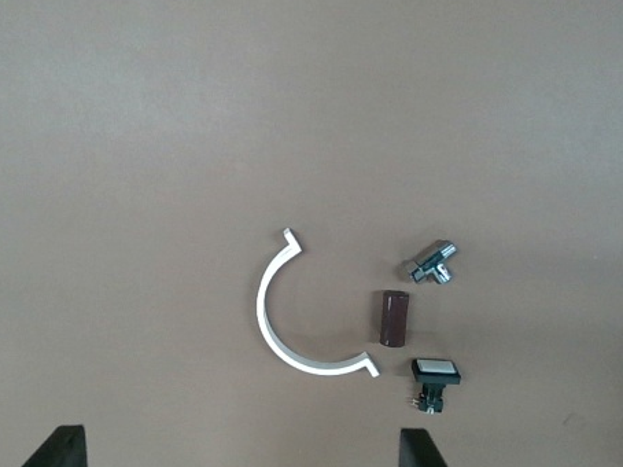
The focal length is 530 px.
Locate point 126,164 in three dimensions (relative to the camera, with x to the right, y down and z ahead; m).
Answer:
(-0.212, -0.080, 0.602)

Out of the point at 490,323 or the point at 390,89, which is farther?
the point at 490,323

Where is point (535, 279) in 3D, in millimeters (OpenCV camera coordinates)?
(259, 54, 631)

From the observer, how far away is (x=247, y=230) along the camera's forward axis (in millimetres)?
616

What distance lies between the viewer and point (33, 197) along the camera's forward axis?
0.60 metres

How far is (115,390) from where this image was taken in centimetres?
63.9

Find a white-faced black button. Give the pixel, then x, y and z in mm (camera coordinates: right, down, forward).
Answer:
(434, 378), at (141, 167, 614)

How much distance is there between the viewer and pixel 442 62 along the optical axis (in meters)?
0.60

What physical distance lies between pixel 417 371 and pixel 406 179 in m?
0.22

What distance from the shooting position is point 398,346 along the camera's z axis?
614 mm

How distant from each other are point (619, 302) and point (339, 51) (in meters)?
0.43

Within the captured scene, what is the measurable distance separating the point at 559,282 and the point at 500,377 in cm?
13.1

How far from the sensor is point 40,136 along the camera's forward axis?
0.60 metres

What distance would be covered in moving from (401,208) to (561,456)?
0.37 meters

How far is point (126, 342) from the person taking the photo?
2.069 ft

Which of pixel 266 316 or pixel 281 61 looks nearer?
pixel 281 61

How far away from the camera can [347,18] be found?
0.59m
